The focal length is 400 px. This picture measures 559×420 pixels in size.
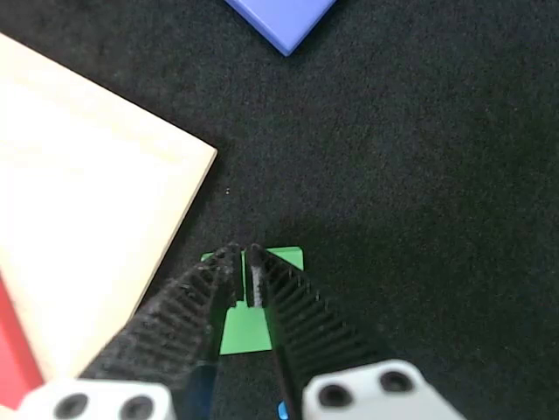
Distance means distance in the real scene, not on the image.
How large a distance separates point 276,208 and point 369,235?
0.04 meters

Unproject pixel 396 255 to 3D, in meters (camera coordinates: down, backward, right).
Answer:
(0.019, -0.152, 0.047)

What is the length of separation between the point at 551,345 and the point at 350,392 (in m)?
0.13

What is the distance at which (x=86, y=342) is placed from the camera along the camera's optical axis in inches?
5.67

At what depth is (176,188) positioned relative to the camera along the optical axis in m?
0.14

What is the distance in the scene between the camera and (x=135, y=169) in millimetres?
141

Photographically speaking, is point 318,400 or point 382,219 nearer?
point 318,400

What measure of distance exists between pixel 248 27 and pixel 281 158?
4.8 cm

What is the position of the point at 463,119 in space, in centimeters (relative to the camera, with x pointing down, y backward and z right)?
(-3.2, -15.0, 7.1)

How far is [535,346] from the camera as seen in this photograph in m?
0.16

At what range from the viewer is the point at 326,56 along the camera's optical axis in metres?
0.14

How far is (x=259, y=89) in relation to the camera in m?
0.14

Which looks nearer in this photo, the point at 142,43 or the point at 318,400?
the point at 318,400

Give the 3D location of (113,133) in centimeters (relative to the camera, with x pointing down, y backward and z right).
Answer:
(-2.5, -13.9, -5.6)

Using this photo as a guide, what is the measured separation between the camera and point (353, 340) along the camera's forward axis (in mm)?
88

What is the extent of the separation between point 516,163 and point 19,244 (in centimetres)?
18.5

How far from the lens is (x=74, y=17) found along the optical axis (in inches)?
5.37

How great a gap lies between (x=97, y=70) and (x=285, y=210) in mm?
82

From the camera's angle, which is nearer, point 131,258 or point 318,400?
point 318,400

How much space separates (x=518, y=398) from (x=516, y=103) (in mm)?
117

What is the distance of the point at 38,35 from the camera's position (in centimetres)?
13.6
